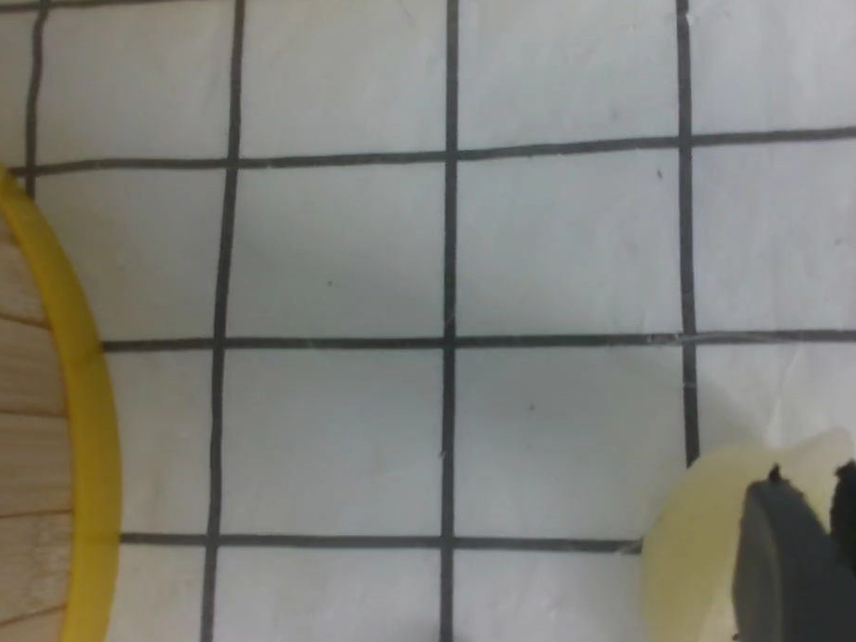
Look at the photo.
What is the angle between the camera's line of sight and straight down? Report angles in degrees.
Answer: 15 degrees
